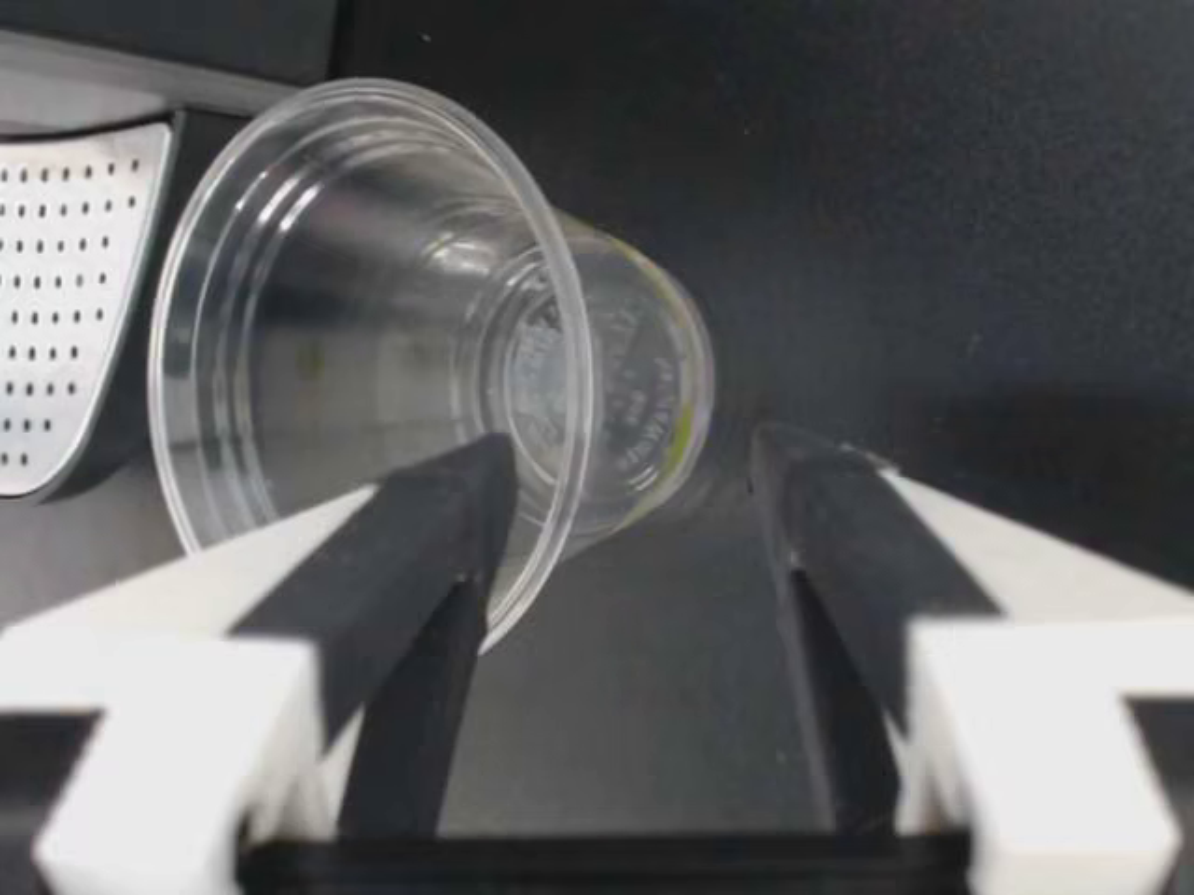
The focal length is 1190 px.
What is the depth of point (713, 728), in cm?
22.8
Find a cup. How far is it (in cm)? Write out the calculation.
Position in the image: (379, 299)
Edge pixels: (163, 274), (700, 444)
Apparent size = √((700 - 163)² + (444 - 274)²) = 563 px
Actual size ≈ 10.3 cm
Distance from the camera = focal length × actual size / apparent size = 1190 × 10.3 / 563 = 21.8 cm
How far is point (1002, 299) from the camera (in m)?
0.196
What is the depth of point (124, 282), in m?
0.277
